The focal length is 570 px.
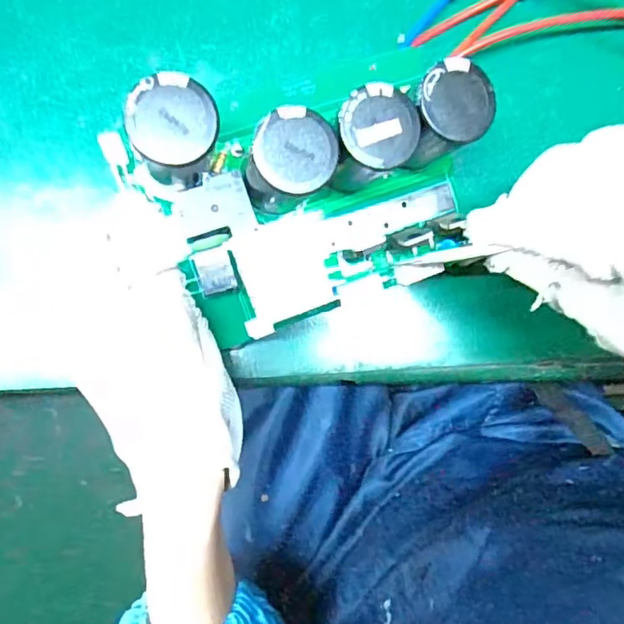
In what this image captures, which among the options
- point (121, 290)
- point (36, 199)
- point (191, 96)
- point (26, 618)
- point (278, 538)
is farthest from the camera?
point (26, 618)

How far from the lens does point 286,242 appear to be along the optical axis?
0.260 metres

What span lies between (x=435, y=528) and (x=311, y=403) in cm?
10.4

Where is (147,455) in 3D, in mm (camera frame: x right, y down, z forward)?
(-69, 60, 239)

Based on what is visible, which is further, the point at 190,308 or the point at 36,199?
the point at 36,199

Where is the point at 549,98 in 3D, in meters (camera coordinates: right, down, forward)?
(0.131, -0.118, 0.313)

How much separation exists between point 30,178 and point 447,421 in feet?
0.979

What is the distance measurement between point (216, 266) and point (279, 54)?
127mm

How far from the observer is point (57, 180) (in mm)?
281

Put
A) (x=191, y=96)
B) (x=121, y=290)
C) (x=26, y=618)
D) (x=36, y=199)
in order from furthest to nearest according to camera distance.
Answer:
(x=26, y=618) → (x=36, y=199) → (x=121, y=290) → (x=191, y=96)

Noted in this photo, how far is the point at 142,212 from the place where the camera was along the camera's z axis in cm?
24.7

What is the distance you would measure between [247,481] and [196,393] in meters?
0.147

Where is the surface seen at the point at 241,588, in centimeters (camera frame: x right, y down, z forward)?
(-3.4, 13.3, 27.3)

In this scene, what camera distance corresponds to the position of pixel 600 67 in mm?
313

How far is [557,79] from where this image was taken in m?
0.310

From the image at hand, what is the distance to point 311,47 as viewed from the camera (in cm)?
29.8

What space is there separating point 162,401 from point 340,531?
196mm

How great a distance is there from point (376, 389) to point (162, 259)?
8.23 inches

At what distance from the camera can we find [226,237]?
0.246 meters

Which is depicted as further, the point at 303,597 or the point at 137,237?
the point at 303,597

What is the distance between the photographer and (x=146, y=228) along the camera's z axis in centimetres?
24.4

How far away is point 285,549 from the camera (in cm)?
36.8

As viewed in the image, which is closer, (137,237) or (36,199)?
(137,237)
